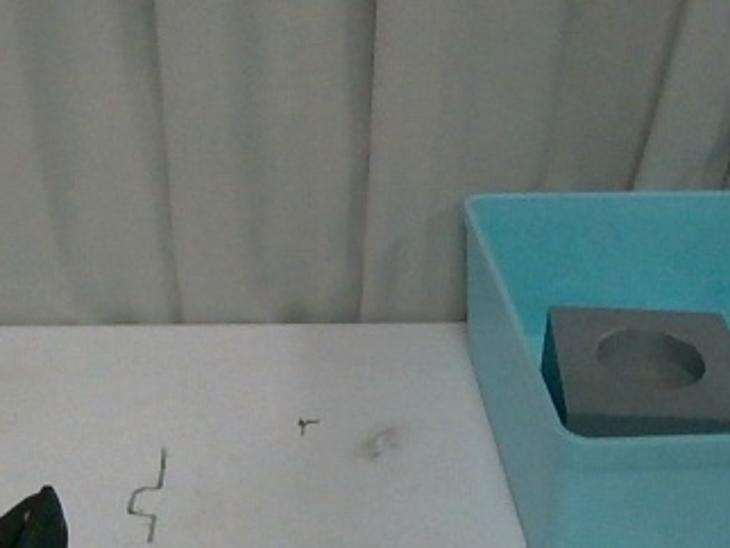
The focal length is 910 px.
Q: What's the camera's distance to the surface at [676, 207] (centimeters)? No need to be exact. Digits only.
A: 57
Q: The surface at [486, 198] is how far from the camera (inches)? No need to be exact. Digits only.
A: 22
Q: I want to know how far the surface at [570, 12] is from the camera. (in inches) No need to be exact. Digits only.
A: 20
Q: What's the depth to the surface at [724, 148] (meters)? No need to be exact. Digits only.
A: 0.57
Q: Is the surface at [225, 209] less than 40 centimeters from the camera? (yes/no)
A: no
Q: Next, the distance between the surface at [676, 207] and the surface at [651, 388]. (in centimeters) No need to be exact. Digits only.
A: 19
